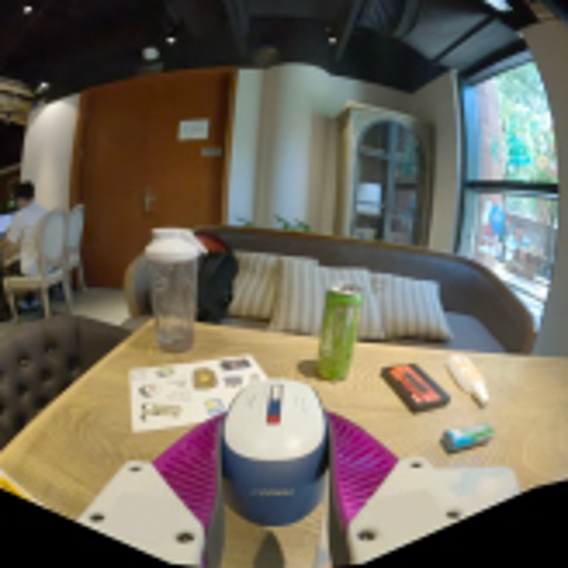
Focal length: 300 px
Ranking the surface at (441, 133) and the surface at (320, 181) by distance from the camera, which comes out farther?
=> the surface at (320, 181)
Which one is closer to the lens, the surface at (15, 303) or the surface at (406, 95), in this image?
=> the surface at (15, 303)
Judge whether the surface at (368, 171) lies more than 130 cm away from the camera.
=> yes
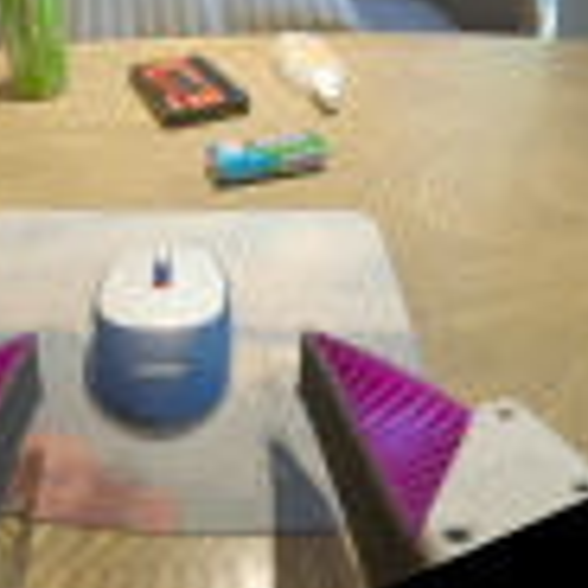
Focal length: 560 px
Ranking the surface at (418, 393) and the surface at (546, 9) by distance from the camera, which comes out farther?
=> the surface at (546, 9)
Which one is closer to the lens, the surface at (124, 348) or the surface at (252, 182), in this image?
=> the surface at (124, 348)
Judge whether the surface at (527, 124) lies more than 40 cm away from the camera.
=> yes
